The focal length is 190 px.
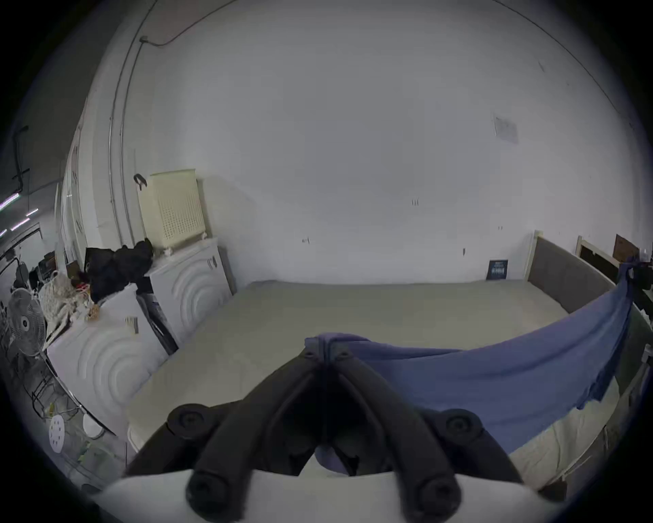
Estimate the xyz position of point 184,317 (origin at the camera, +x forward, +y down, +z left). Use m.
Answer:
(0.826, 0.293, 0.762)

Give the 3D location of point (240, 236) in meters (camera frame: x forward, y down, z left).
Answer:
(1.234, -0.176, 0.589)

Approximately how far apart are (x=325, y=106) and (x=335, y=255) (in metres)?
0.865

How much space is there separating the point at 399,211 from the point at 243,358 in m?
1.014

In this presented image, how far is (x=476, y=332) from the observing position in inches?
24.12

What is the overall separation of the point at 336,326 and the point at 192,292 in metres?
0.808

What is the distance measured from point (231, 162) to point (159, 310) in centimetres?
96.3

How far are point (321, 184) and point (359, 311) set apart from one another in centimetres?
69.3

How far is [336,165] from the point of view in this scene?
949 millimetres

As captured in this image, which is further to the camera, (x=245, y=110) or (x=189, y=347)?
(x=245, y=110)

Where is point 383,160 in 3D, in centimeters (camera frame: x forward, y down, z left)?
(88.8, -53.2, -29.6)

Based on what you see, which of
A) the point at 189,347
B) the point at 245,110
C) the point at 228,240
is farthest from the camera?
the point at 228,240

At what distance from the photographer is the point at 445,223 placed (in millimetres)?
939

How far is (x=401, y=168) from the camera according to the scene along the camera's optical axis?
0.885 meters

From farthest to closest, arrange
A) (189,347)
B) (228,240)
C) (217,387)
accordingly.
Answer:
(228,240)
(189,347)
(217,387)

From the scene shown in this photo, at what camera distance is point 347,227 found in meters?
1.069

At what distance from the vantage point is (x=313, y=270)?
1214mm

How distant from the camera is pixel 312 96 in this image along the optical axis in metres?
0.809

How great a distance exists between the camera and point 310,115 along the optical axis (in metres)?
0.858

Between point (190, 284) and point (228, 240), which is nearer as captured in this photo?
point (190, 284)

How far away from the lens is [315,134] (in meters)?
0.900

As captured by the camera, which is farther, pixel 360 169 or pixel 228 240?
pixel 228 240

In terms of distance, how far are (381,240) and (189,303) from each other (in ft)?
3.707
